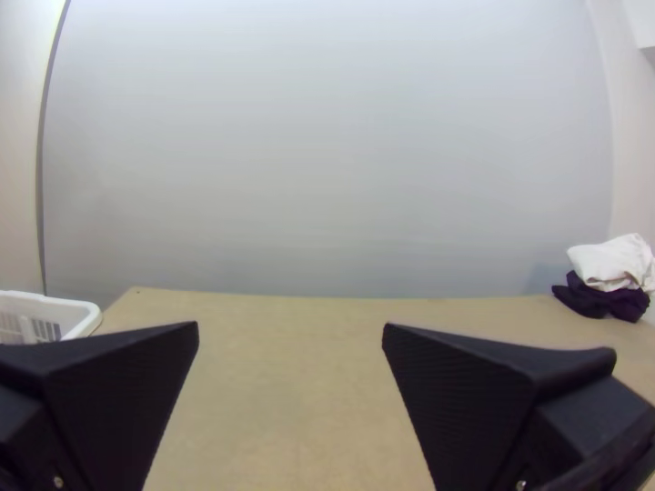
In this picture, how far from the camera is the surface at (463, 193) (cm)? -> About 71.7 cm from the camera.
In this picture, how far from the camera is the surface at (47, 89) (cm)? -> About 48.9 cm from the camera.
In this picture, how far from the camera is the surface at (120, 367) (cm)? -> About 5.5 cm from the camera.
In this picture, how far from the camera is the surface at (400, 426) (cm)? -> About 23.7 cm from the camera.
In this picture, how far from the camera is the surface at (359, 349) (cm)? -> About 35.9 cm from the camera.
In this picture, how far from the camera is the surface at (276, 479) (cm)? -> About 17.1 cm from the camera.
